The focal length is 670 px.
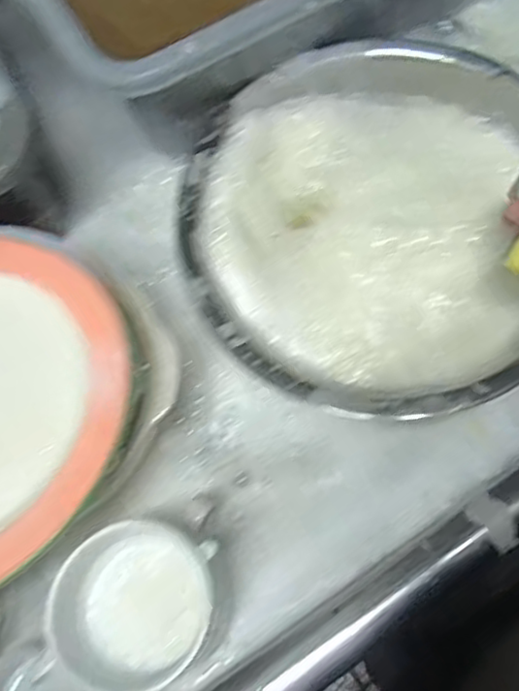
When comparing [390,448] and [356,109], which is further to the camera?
[356,109]

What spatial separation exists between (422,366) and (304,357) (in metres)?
0.096

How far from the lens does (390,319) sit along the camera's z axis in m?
0.532

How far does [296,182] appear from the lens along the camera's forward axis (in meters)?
0.566

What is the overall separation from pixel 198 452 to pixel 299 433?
82 millimetres

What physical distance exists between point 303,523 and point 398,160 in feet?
1.032

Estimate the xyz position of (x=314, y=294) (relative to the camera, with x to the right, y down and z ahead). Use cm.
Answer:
(4.7, -4.3, 54.1)

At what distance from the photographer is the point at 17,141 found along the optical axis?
48.7cm

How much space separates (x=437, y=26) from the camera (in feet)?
2.074

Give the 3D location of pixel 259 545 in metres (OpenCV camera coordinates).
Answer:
(0.003, 0.150, 0.530)

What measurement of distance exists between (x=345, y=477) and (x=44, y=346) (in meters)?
0.241

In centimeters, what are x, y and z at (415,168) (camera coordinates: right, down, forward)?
(13.8, -15.7, 56.5)

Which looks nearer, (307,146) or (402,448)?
(402,448)

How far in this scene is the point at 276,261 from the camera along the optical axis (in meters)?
0.548

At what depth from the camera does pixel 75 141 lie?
65.1cm

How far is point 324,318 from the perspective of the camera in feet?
1.751

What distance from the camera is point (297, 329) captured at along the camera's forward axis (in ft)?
1.737

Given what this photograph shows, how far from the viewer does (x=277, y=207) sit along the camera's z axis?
0.559 m

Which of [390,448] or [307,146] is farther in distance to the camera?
[307,146]

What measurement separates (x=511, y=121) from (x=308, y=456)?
333 mm

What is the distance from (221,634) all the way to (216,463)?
0.399 ft
